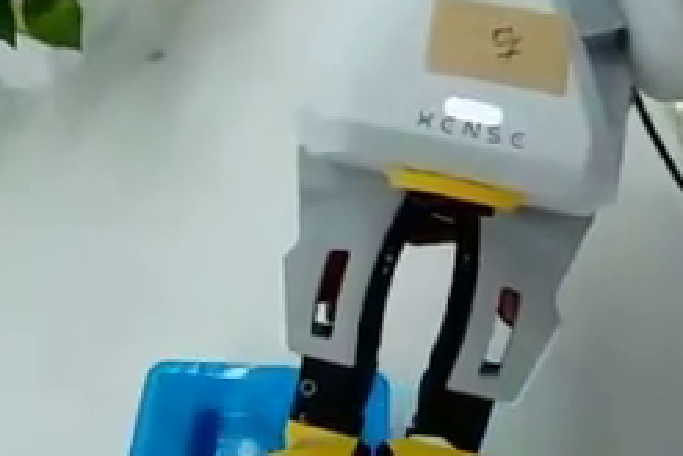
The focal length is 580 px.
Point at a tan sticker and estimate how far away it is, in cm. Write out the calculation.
Pixel: (488, 42)
Edges: (429, 33), (568, 56)
Span in pixels = sqrt((568 - 429)^2 + (56 - 33)^2) = 141 px
Actual span: about 2.6 cm
Distance = focal length * actual span / span in pixels = 580 * 2.6 / 141 = 10.7 cm
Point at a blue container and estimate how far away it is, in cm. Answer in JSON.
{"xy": [211, 421], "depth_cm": 29.7}
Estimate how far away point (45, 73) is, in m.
0.581
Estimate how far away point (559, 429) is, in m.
0.278
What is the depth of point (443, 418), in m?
0.162
